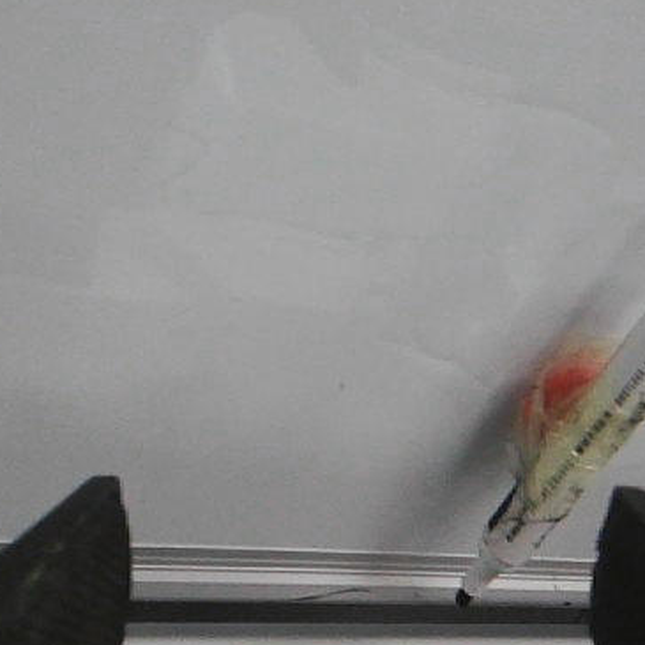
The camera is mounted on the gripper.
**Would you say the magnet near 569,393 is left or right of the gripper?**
For the magnet near 569,393, it's right.

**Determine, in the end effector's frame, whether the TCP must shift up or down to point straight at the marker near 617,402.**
To aim directly at the marker near 617,402, the end effector must shift, in its own frame, down.

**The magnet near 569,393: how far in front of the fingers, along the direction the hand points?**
The magnet near 569,393: 105 millimetres.

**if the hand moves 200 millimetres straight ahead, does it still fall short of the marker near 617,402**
Nope.

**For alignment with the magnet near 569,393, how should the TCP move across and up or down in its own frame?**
It's 54 millimetres to the right and 31 millimetres down in the gripper's frame.

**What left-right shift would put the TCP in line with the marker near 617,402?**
62 millimetres to the right, more or less.

